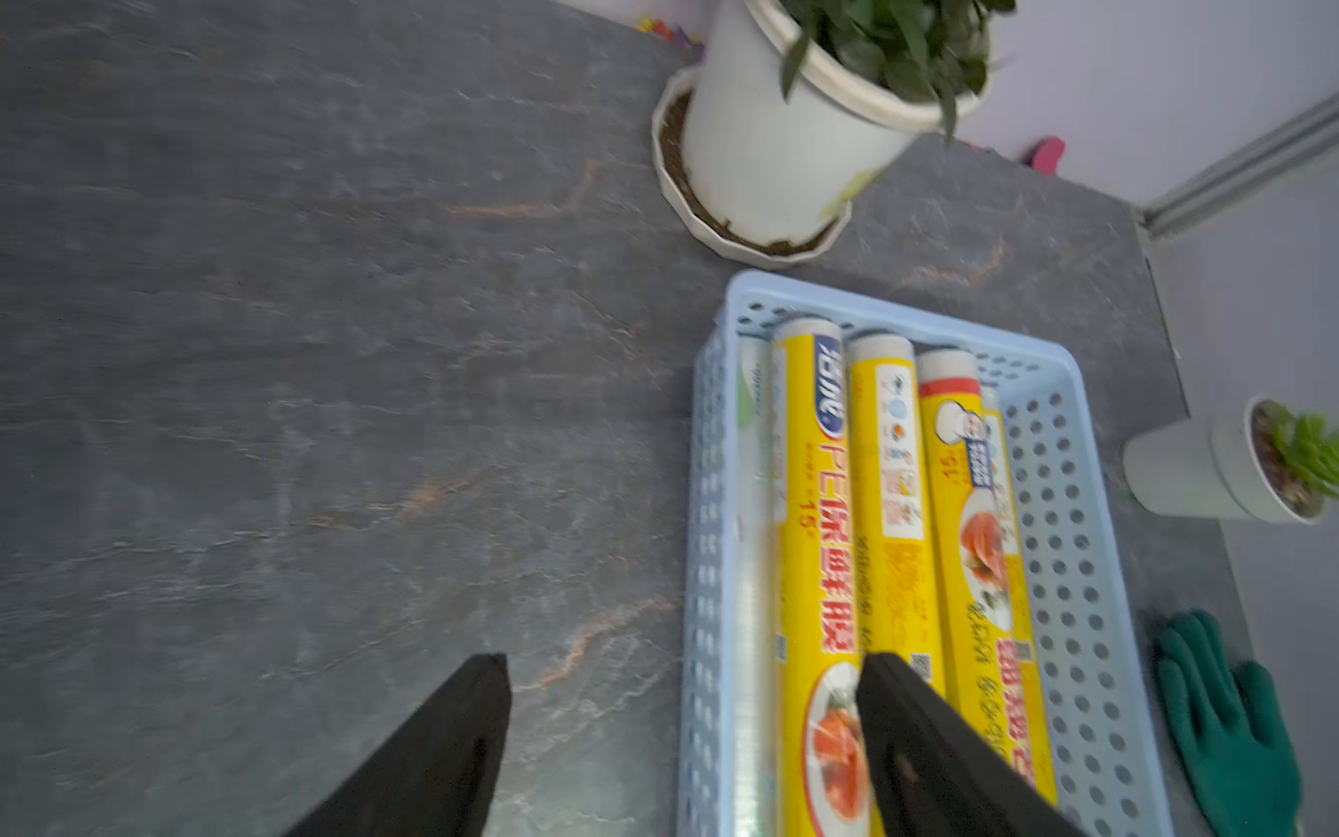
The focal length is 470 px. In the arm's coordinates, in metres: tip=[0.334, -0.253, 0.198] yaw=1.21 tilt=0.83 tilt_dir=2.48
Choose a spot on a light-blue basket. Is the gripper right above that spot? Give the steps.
Light-blue basket: at (1104, 748)
Spot straight below the gripper: (568, 613)
Offset right in the image ≈ 0.300 m
Offset up in the image ≈ -0.070 m
Image right, in the arm's axes = (cos(yaw), sin(yaw)) = (cos(1.21), sin(1.21)) = (0.353, 0.936)
Image up, in the arm's axes = (-sin(yaw), cos(yaw)) = (-0.936, 0.353)
Move = offset right × image right + offset up × image up = 0.300 × (0.353, 0.936) + (-0.070) × (-0.936, 0.353) = (0.171, 0.256) m
New position = tip + move = (0.334, -0.253) + (0.171, 0.256) = (0.505, 0.003) m
Length of the move = √(0.171² + 0.256²) = 0.308 m
Lined up (within 0.02 m)? 0.308 ≥ 0.02, so no
